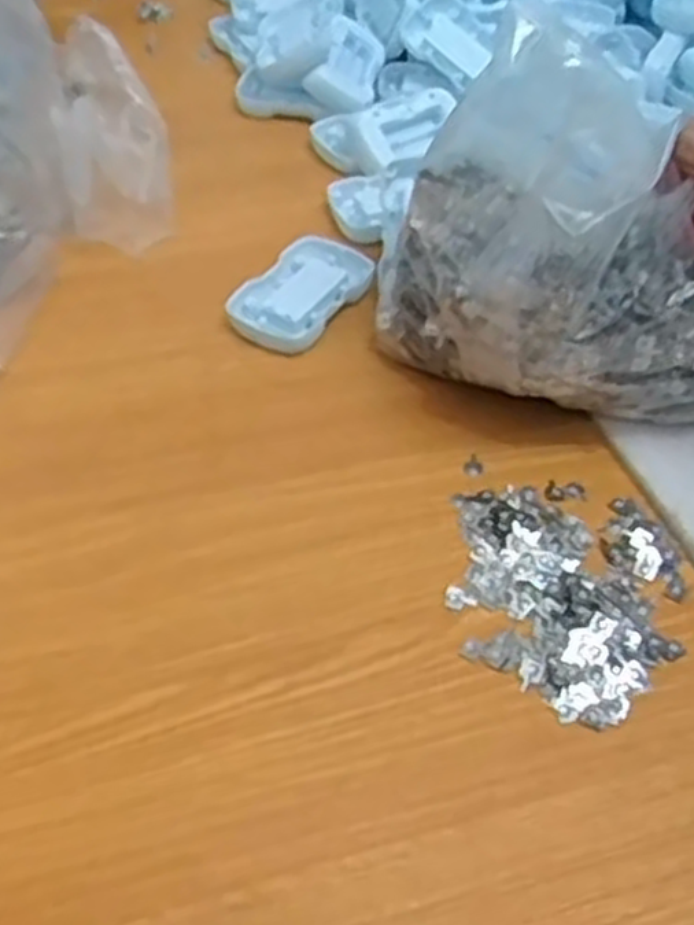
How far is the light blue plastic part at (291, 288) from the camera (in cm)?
59.4
